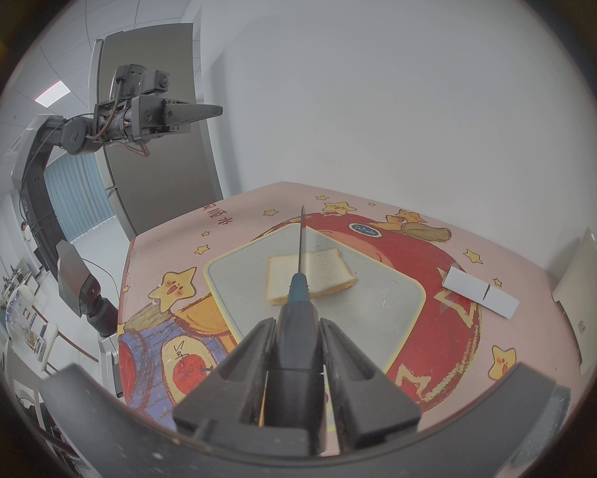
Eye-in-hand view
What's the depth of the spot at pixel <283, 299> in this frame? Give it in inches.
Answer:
Around 6.4 inches.
